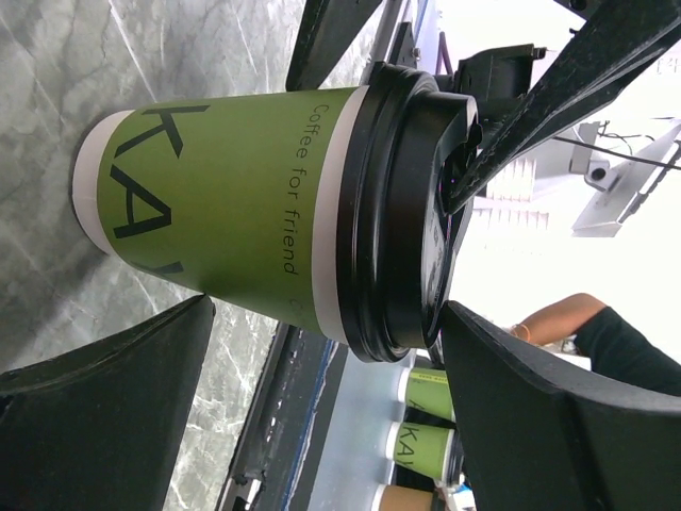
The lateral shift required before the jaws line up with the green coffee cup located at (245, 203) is 0.7 inches to the left.
